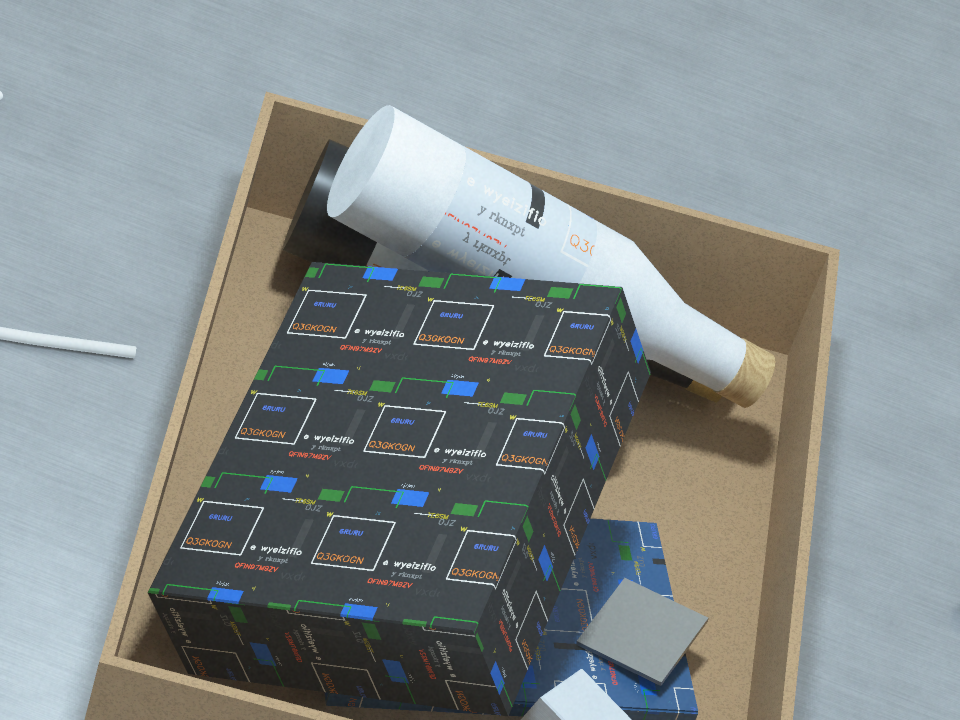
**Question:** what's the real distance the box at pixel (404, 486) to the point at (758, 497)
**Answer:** approx. 0.3 meters

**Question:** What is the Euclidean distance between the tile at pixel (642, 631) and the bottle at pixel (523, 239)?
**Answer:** approx. 0.2 meters

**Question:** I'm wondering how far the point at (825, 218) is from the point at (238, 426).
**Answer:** approx. 0.5 meters

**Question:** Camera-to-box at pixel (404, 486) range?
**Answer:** approx. 1.7 meters

